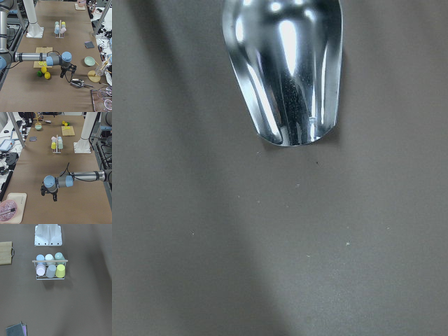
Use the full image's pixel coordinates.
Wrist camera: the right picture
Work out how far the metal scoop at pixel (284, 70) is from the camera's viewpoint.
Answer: 274 mm.
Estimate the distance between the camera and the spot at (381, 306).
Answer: 299 mm from the camera.
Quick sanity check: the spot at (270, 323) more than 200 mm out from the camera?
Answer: Yes
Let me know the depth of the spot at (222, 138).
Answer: Estimated at 300 mm.
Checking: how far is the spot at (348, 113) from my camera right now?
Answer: Maybe 298 mm.
